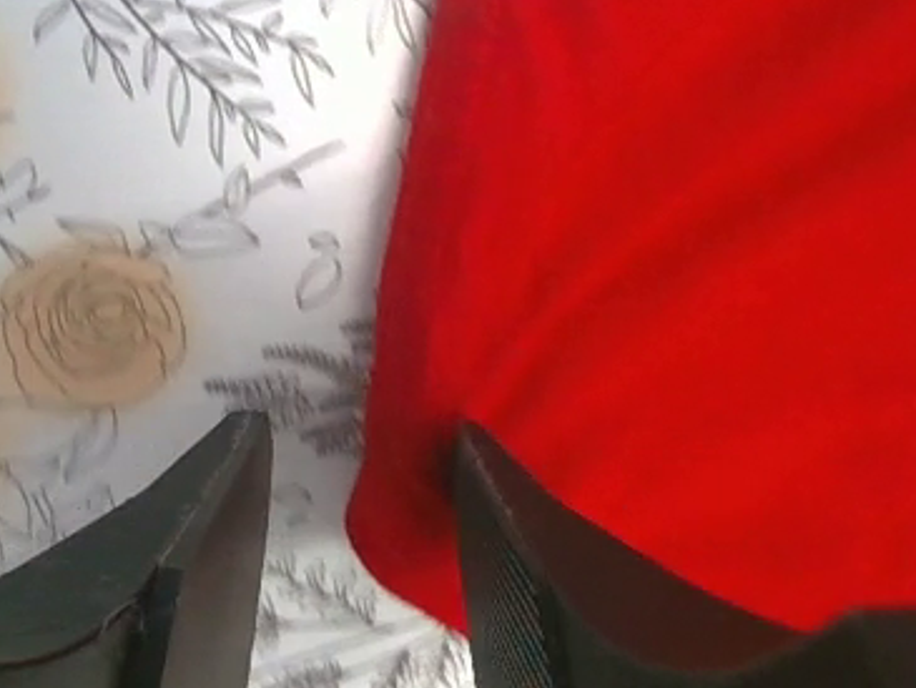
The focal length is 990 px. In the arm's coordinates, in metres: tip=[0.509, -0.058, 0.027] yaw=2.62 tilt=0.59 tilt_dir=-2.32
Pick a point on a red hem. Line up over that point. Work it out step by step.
Red hem: at (420, 521)
Spot straight below the gripper: (347, 420)
Gap right in the image: about 0.011 m
Gap up in the image: about -0.015 m
Image right, in the arm's axes = (cos(yaw), sin(yaw)) = (cos(2.62), sin(2.62)) = (-0.867, 0.498)
Image up, in the arm's axes = (-sin(yaw), cos(yaw)) = (-0.498, -0.867)
Move = gap right * image right + gap up * image up = 0.011 * (-0.867, 0.498) + (-0.015) * (-0.498, -0.867) = (-0.002, 0.018) m
New position = tip + move = (0.509, -0.058) + (-0.002, 0.018) = (0.507, -0.040) m
Length of the move = sqrt((-0.002)^2 + 0.018^2) = 0.018 m
Already lined up (within 0.02 m)? 0.018 < 0.02, so yes
